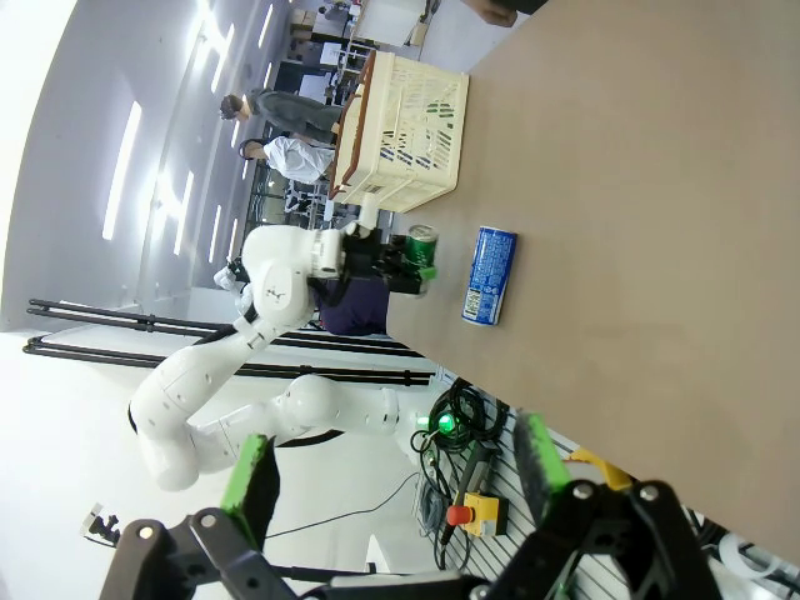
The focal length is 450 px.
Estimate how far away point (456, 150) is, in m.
0.826
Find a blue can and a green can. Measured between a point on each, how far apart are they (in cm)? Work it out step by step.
Blue can: pixel (495, 244), depth ≈ 58.5 cm
Green can: pixel (420, 240), depth ≈ 80.0 cm
Offset in the image plane ≈ 9.7 cm
Depth offset = 80.0 − 58.5 = 21.5 cm
Distance = √(offset in the image plane² + depth offset²) = √(9.7² + 21.5²) = 23.6 cm
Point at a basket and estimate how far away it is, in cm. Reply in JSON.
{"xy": [398, 149], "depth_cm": 79.1}
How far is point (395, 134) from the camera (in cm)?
78.5
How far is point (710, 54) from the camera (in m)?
0.278
